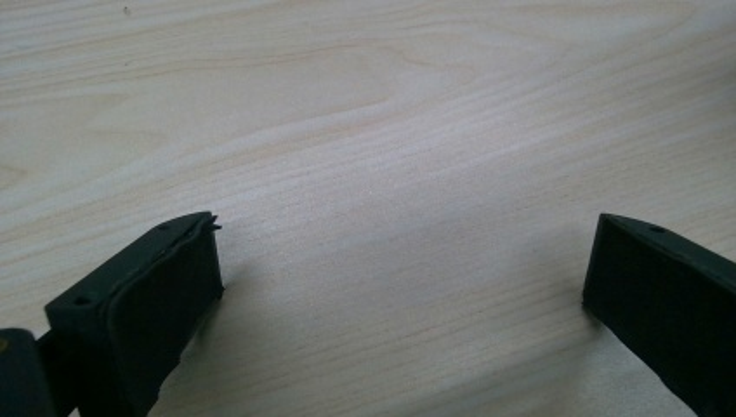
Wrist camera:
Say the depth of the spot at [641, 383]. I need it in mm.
Close to 87 mm.
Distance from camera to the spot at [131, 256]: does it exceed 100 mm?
no
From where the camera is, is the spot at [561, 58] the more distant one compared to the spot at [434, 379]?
yes
